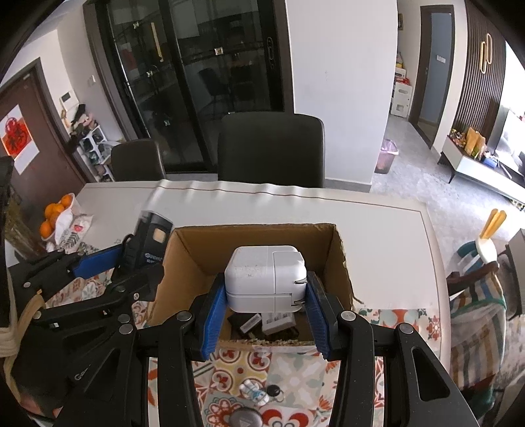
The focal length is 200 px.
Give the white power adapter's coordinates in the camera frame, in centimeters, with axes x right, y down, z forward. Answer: (0.0, 2.7, 9.9)
